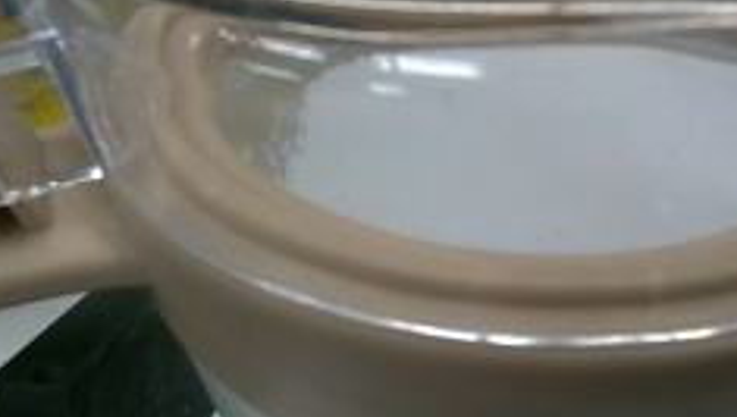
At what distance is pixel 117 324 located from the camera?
75 mm

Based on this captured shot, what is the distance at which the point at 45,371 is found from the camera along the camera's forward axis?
2.69 inches

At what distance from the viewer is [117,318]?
0.076 m

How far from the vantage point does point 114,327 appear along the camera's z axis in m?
0.074
